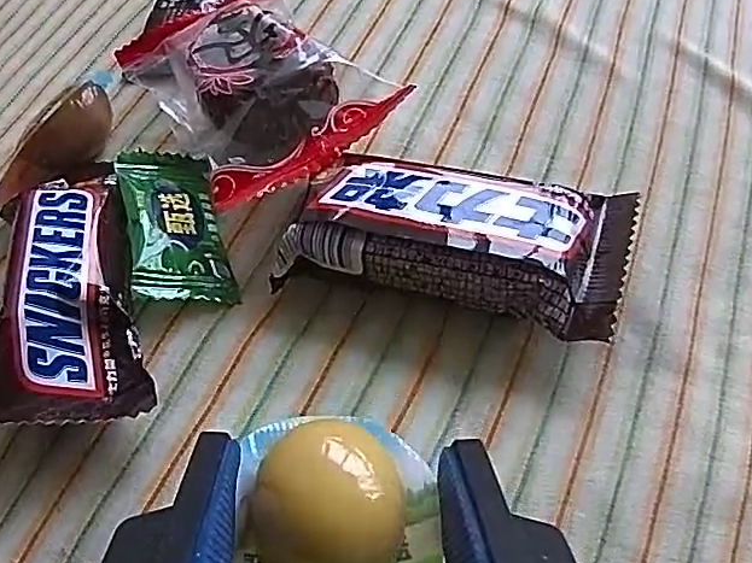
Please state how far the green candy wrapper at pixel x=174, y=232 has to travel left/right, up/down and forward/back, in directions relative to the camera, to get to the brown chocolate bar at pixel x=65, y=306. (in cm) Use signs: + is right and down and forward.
[-2, 2, -2]
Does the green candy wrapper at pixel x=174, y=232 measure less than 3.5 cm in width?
yes
